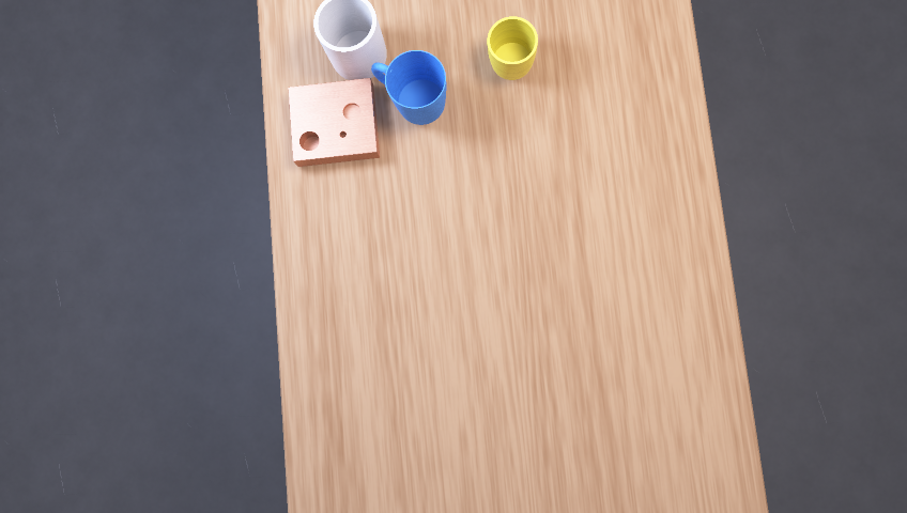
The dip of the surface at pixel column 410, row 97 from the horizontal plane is 0°.
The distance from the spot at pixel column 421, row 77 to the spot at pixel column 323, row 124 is 13.7 cm.
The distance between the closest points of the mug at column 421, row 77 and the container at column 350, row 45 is 0.7 cm.
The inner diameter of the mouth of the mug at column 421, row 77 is 6.9 cm.
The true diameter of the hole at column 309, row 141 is 2.5 cm.
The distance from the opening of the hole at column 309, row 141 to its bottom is 2.2 cm.
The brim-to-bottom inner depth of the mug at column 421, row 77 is 7.6 cm.
